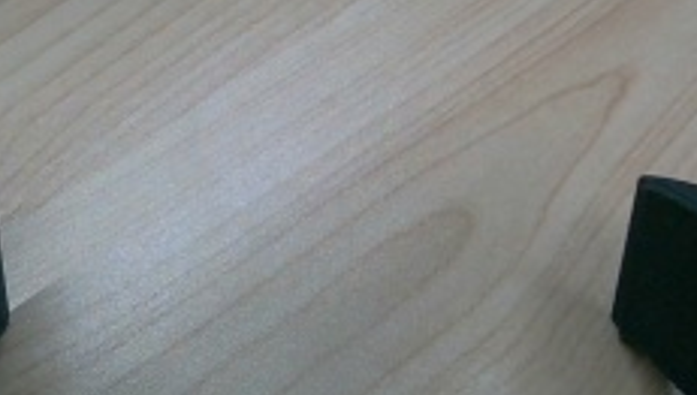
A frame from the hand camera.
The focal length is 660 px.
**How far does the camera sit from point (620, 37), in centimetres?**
11.1 cm.

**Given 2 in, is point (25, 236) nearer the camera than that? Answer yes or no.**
No.

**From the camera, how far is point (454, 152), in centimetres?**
9.3 cm.

